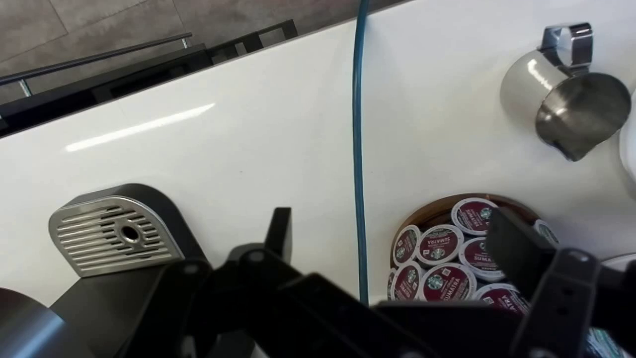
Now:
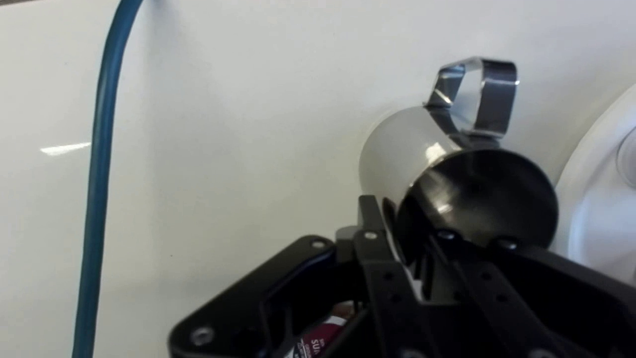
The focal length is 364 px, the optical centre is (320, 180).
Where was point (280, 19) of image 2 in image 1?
[438, 27]
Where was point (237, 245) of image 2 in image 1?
[412, 164]
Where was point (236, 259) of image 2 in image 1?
[411, 173]
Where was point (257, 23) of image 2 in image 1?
[424, 32]
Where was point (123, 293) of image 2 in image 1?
[345, 197]
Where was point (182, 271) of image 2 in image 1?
[379, 182]
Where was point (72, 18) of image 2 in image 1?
[318, 46]
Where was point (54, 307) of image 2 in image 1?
[306, 208]
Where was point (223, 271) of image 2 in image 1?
[404, 180]
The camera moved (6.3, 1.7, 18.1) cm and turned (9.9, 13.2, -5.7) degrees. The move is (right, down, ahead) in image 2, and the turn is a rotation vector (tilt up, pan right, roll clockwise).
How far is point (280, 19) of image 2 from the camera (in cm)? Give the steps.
Same point in image 1: (438, 27)
Lens distortion: small
With the camera's turn undone = (438, 27) rotated by (-9.9, -13.2, 5.7) degrees = (357, 109)
Parallax in y = 109 - 19 = 90 px
Pixels from centre = 109 - 180 = -71 px
Depth = (focal length × move down - pixels from centre × move ahead) / parallax = (364 × 1.7 - (-71) × 18.1) / 90 = (618.8 - (-1285.1)) / 90 = 1903.9 / 90 = 21.2 cm
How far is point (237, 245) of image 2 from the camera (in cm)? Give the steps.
Same point in image 1: (412, 164)
Lens distortion: small
With the camera's turn undone = (412, 164) rotated by (-9.9, -13.2, 5.7) degrees = (325, 232)
Parallax in x = 325 - 237 = 88 px
Pixels from centre = 325 - 320 = 5 px
Depth = (focal length × move right - pixels from centre × move ahead) / parallax = (364 × 6.3 - 5 × 18.1) / 88 = (2293.2 - 90.5) / 88 = 2202.7 / 88 = 25.0 cm
